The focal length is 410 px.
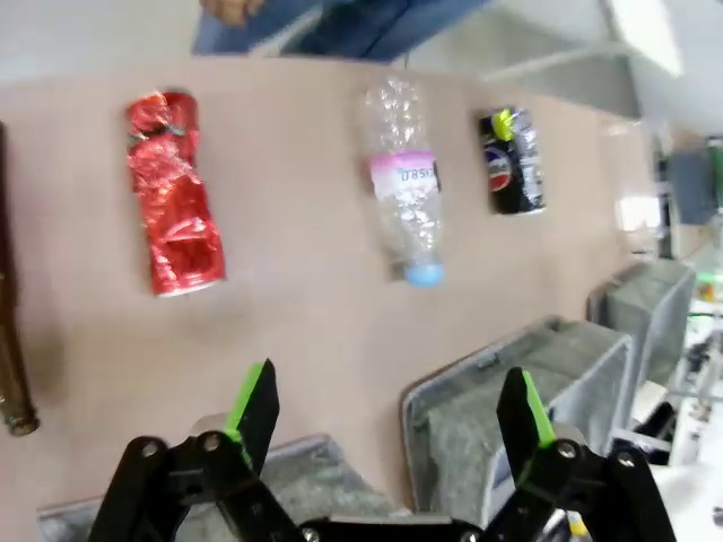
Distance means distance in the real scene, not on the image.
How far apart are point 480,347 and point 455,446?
144mm

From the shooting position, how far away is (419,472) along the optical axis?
363 millimetres

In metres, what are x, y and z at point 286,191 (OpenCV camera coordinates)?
(-0.059, -0.067, 0.312)

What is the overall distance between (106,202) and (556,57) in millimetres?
1399

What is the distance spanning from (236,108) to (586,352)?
1.361 feet

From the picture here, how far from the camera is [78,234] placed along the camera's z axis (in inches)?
9.23

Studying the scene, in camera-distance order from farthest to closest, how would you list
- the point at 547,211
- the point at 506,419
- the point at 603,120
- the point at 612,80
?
1. the point at 612,80
2. the point at 603,120
3. the point at 547,211
4. the point at 506,419

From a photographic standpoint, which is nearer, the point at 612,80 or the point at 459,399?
the point at 459,399

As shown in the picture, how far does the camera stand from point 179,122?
0.743 feet

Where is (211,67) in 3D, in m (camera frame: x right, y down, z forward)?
(-0.115, -0.162, 0.273)

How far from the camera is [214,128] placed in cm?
28.0

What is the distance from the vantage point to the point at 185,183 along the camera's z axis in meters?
0.233

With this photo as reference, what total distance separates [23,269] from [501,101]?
19.64 inches

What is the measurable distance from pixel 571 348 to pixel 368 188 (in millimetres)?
283

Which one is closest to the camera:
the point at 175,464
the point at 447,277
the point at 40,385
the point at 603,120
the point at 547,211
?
the point at 175,464

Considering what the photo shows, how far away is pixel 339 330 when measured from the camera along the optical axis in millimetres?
342

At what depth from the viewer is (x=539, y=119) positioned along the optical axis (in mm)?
476

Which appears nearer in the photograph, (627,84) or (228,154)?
(228,154)

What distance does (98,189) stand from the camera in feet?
0.787

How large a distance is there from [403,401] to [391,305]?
0.314 ft

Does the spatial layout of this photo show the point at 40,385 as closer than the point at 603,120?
Yes

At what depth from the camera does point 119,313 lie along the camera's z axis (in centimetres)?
25.2

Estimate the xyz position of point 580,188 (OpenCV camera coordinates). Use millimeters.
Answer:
(319, -130, 531)
